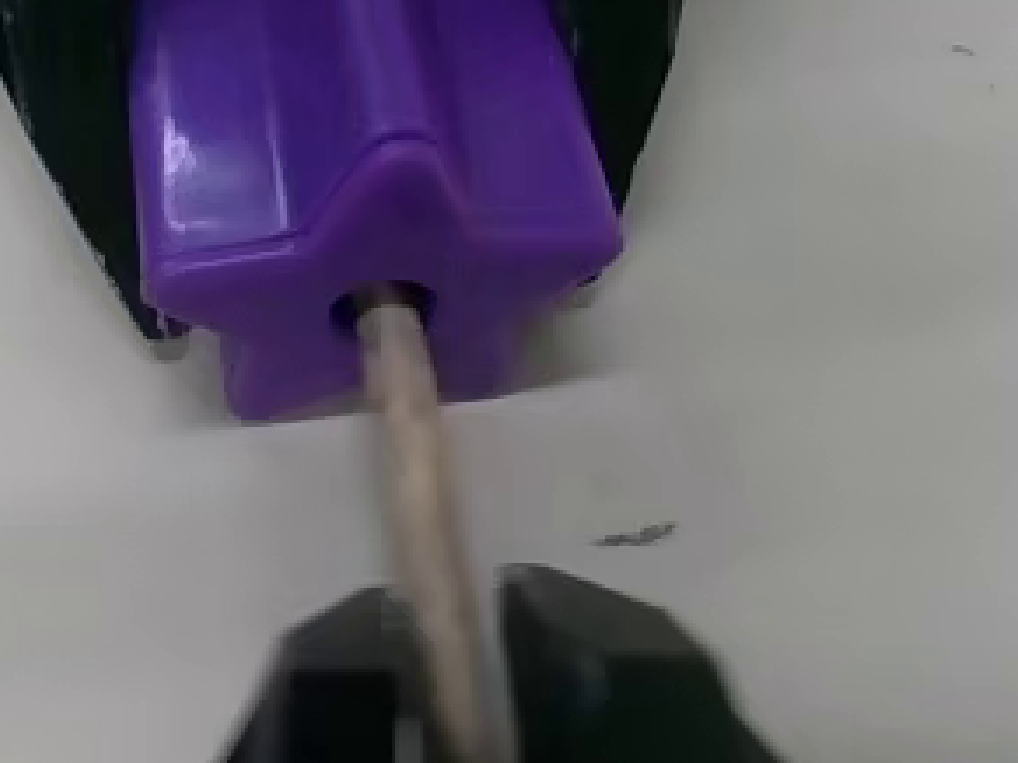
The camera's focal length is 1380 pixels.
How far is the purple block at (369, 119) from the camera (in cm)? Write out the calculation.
Actual size ≈ 3.2 cm
Edge pixels: (135, 143), (577, 99)
Apparent size = sqrt((577 - 135)^2 + (143 - 99)^2) = 444 px
Depth = focal length * actual size / apparent size = 1380 * 3.2 / 444 = 9.9 cm
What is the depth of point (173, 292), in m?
0.092
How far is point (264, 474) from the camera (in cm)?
10.8
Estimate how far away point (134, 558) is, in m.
0.105
